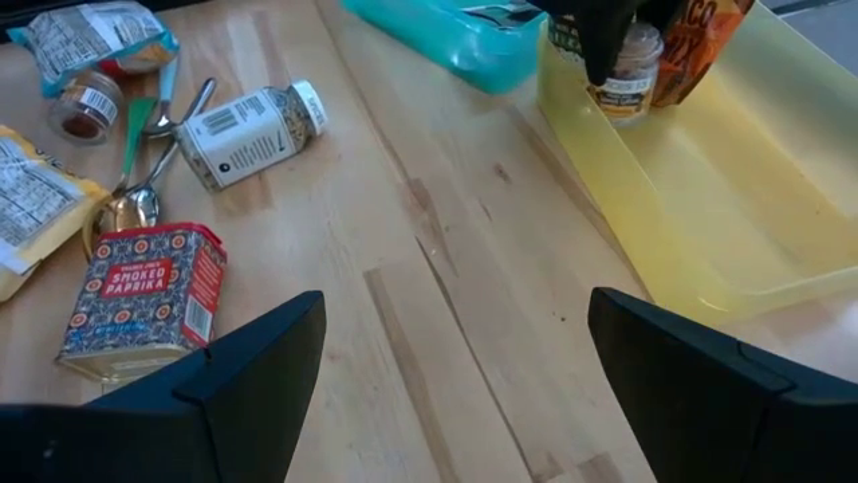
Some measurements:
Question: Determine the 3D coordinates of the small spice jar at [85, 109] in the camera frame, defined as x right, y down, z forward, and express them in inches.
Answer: (-10.7, -4.1, 13.5)

